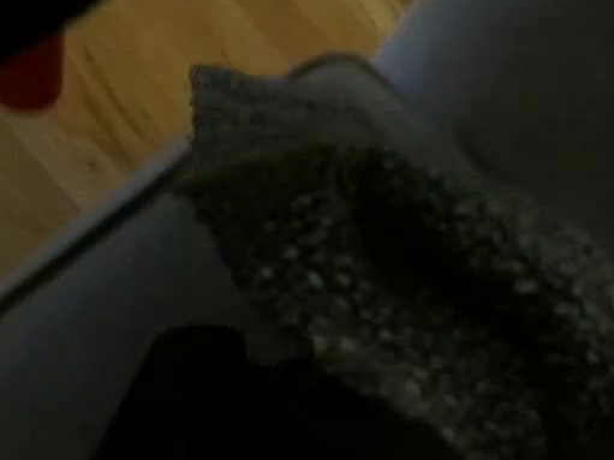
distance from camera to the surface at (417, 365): 5 inches
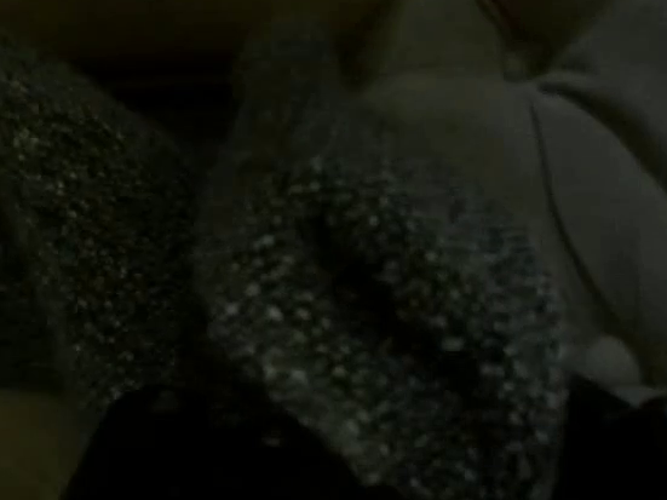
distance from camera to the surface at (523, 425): 5 inches
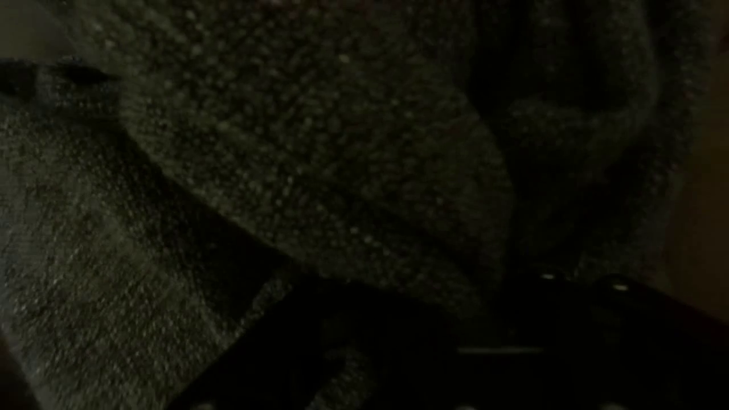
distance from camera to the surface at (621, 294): 5 inches
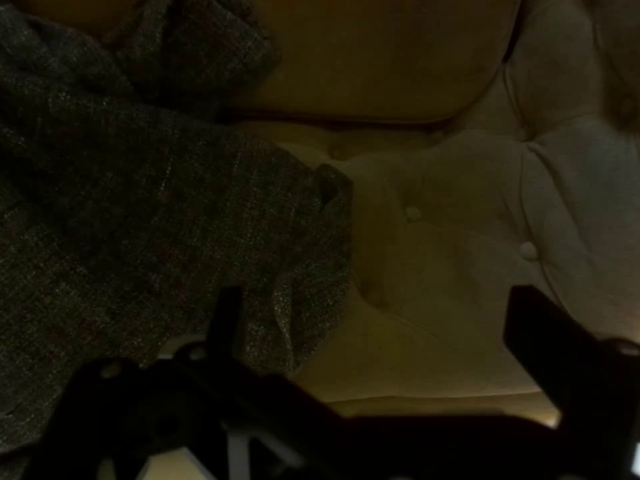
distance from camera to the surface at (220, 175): 19 inches
